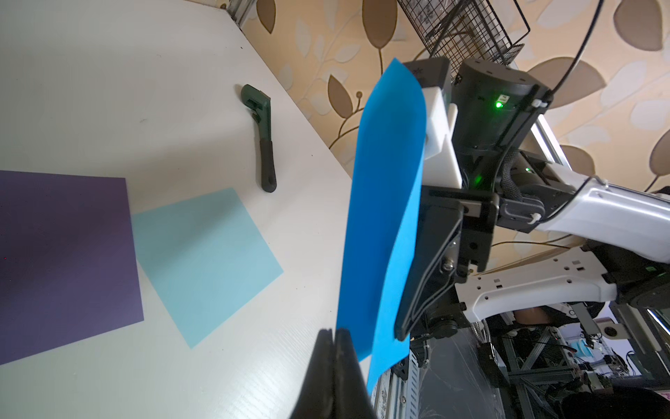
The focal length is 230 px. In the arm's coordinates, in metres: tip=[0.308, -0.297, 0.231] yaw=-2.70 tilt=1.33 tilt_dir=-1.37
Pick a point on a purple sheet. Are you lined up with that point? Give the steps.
Purple sheet: pixel (65, 254)
Going straight down, the gripper lands at: (166, 399)
Error right in the image ~ -0.122 m
Error up in the image ~ 0.084 m
Image right, in the arm's axes = (cos(yaw), sin(yaw)) = (cos(-2.70), sin(-2.70)) = (-0.904, -0.427)
Image up, in the arm's axes = (-sin(yaw), cos(yaw)) = (0.427, -0.904)
Move = error right * image right + error up * image up = -0.122 * (-0.904, -0.427) + 0.084 * (0.427, -0.904) = (0.146, -0.024) m
Goal = tip + move = (0.308, -0.297) + (0.146, -0.024) = (0.454, -0.321) m
Length of the move = sqrt(0.146**2 + (-0.024)**2) = 0.148 m
Lined up (within 0.02 m)? 0.148 >= 0.02, so no
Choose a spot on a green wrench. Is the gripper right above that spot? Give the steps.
Green wrench: pixel (262, 137)
Going straight down, the gripper lands at: (166, 399)
Error right in the image ~ -0.009 m (measured parallel to the ground, though from here the point appears right of the landing spot)
Error up in the image ~ 0.368 m
Image right, in the arm's axes = (cos(yaw), sin(yaw)) = (cos(-2.70), sin(-2.70)) = (-0.904, -0.427)
Image up, in the arm's axes = (-sin(yaw), cos(yaw)) = (0.427, -0.904)
Move = error right * image right + error up * image up = -0.009 * (-0.904, -0.427) + 0.368 * (0.427, -0.904) = (0.165, -0.329) m
Goal = tip + move = (0.308, -0.297) + (0.165, -0.329) = (0.473, -0.626) m
Length of the move = sqrt(0.165**2 + (-0.329)**2) = 0.368 m
Lined up (within 0.02 m)? 0.368 >= 0.02, so no
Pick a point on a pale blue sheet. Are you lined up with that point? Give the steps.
Pale blue sheet: pixel (206, 260)
Going straight down, the gripper lands at: (166, 399)
Error right in the image ~ -0.014 m (measured parallel to the ground, though from here the point appears right of the landing spot)
Error up in the image ~ 0.125 m
Image right, in the arm's axes = (cos(yaw), sin(yaw)) = (cos(-2.70), sin(-2.70)) = (-0.904, -0.427)
Image up, in the arm's axes = (-sin(yaw), cos(yaw)) = (0.427, -0.904)
Move = error right * image right + error up * image up = -0.014 * (-0.904, -0.427) + 0.125 * (0.427, -0.904) = (0.066, -0.107) m
Goal = tip + move = (0.308, -0.297) + (0.066, -0.107) = (0.374, -0.404) m
Length of the move = sqrt(0.066**2 + (-0.107)**2) = 0.126 m
Lined up (within 0.02 m)? 0.126 >= 0.02, so no
